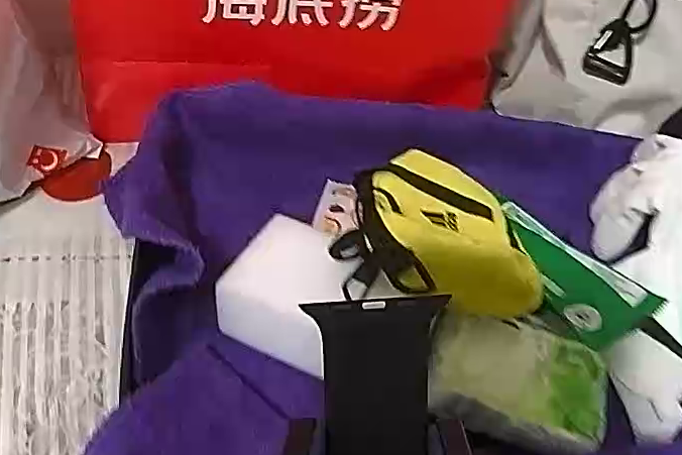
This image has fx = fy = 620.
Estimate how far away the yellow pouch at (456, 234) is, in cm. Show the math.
True span ≈ 6.6 cm
Endpoints: (357, 208), (526, 253)
Span in pixels = √((526 - 357)² + (253 - 208)²) = 175 px
Distance from the camera = focal length × true span / span in pixels = 620 × 6.6 / 175 = 23.4 cm
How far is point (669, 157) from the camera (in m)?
0.300
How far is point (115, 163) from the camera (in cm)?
31.3
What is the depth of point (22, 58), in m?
0.259
